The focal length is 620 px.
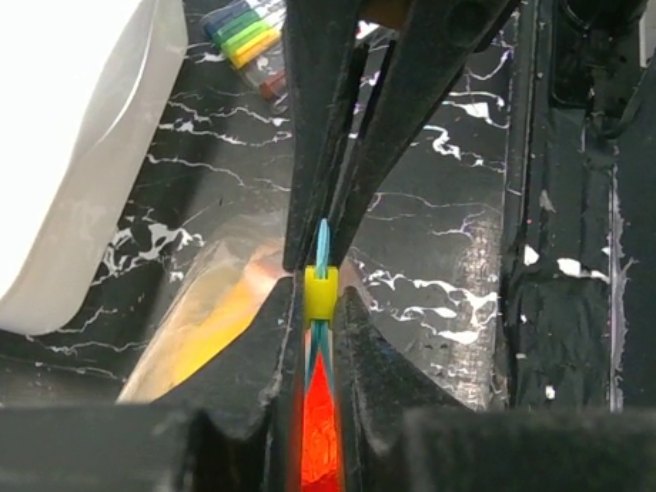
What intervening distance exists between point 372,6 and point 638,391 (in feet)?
1.20

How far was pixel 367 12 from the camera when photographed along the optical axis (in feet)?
0.43

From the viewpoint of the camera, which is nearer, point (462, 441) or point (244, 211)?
point (462, 441)

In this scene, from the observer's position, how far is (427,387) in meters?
0.09

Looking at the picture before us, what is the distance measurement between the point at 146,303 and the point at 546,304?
0.900 ft

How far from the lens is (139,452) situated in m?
0.04

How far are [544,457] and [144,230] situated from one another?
1.410 ft

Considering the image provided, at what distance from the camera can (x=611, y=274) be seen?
433 mm

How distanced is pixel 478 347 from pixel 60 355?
0.910 feet

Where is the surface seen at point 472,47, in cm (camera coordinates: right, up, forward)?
(2.9, 4.0, 12.3)

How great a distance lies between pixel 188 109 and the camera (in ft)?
1.54

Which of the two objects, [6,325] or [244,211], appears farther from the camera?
[244,211]

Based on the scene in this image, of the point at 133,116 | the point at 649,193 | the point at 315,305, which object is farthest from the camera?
the point at 649,193

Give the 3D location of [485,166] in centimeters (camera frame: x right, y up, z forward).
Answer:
(11.8, 6.0, 45.9)

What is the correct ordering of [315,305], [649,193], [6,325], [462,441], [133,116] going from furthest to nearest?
[649,193], [133,116], [6,325], [315,305], [462,441]

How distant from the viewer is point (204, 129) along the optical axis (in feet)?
1.53

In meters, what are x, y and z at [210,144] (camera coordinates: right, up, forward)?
(-0.088, 0.076, 0.461)

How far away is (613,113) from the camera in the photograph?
46.6cm

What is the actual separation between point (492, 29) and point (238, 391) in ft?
0.28

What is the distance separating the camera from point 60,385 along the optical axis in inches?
15.84

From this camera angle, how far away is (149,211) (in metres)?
0.44

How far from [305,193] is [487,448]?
117mm
